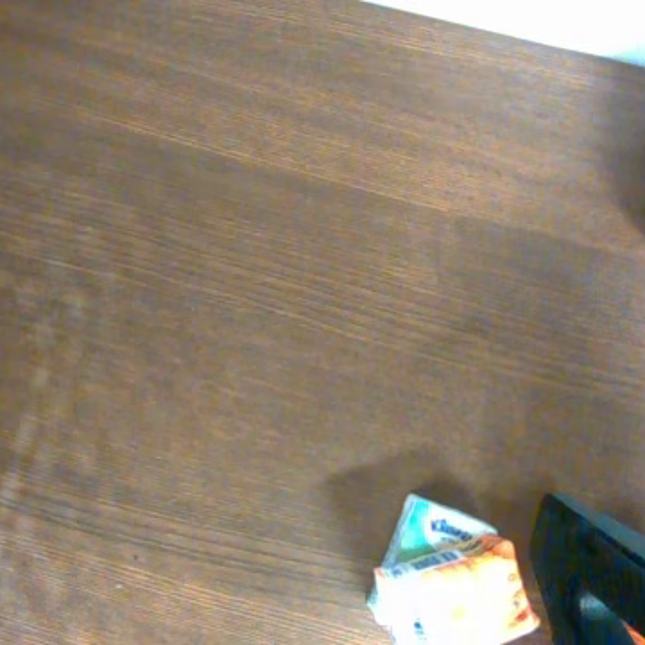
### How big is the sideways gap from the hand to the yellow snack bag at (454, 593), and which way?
right 10.8 centimetres

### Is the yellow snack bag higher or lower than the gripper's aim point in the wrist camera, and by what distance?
down 19.3 centimetres

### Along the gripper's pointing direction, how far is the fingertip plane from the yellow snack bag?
14.3 centimetres

